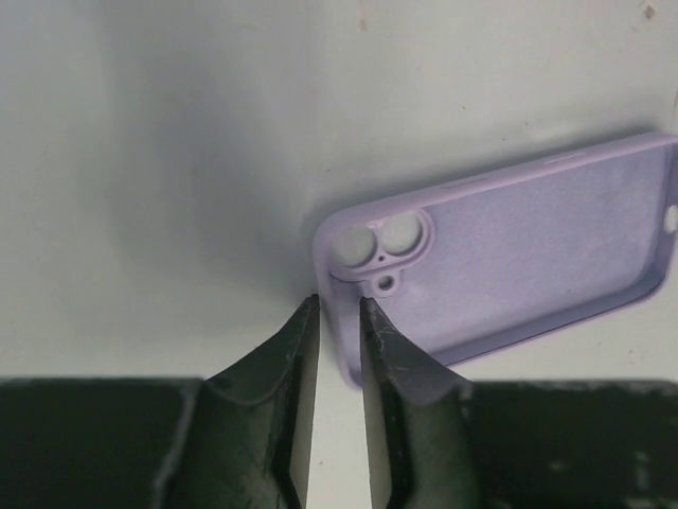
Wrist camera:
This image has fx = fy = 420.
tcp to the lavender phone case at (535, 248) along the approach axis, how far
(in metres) Approximately 0.028 metres
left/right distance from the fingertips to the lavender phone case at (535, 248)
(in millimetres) 81 millimetres to the right
